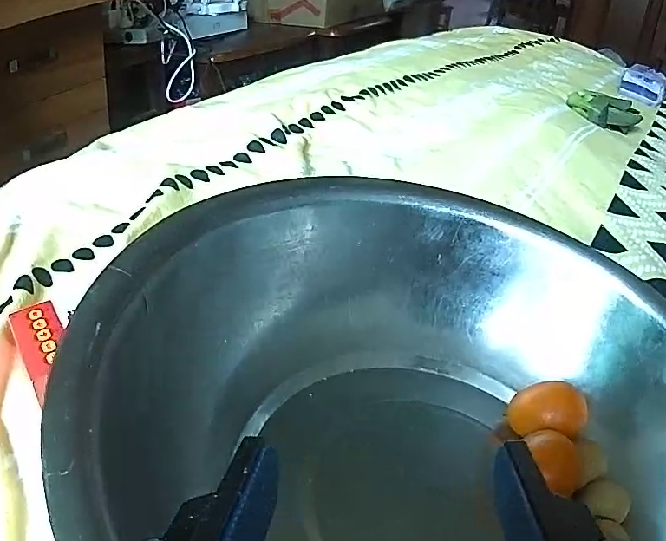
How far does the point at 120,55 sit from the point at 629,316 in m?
1.141

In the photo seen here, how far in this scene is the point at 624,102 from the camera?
695 mm

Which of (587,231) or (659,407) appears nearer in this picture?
(659,407)

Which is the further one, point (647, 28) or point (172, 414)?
point (647, 28)

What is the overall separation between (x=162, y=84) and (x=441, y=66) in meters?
0.687

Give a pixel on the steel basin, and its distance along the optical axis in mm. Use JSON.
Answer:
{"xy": [220, 295], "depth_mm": 221}

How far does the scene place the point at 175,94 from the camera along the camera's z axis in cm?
115.8

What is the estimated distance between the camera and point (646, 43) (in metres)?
1.630

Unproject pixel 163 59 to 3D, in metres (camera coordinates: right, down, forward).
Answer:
(-0.398, -0.489, 1.123)

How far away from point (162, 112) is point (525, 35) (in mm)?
850

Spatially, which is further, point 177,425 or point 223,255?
point 223,255

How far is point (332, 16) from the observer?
1450 mm

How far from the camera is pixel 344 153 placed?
0.486m

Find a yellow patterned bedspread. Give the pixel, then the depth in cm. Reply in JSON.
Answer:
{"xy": [480, 121], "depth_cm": 58.8}

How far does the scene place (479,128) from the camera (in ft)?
1.878

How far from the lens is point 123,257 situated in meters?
0.185

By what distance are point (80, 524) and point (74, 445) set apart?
0.071 ft

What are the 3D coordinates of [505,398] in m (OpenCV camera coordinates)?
(0.092, 0.069, 0.271)

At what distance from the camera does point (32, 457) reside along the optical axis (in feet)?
0.655
